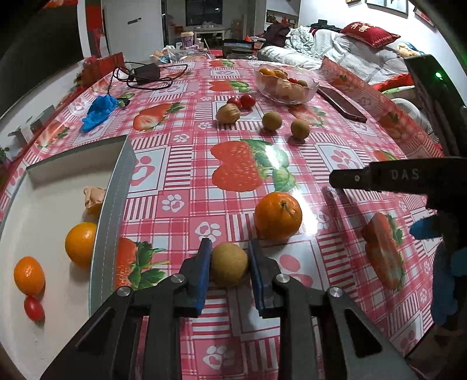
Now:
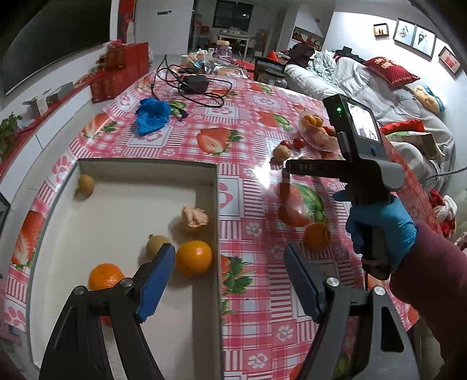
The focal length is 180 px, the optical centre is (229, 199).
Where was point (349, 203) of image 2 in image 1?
[330, 155]
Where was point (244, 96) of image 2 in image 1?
[199, 73]
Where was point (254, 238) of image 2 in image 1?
[172, 215]
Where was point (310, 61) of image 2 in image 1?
[287, 40]
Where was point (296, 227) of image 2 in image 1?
[240, 193]
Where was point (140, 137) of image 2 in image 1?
[84, 134]
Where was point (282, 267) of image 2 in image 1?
[211, 253]
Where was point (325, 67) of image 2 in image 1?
[303, 43]
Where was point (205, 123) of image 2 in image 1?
[147, 104]
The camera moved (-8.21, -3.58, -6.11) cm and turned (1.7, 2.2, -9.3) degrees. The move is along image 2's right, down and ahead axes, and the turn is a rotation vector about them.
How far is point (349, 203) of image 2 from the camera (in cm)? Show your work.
In image 1: (330, 155)
Lens distortion: too large to triangulate
Estimated depth ≈ 26.2 cm
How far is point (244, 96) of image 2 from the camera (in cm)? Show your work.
In image 1: (199, 73)
Lens distortion: too large to triangulate
Estimated depth ≈ 45.1 cm
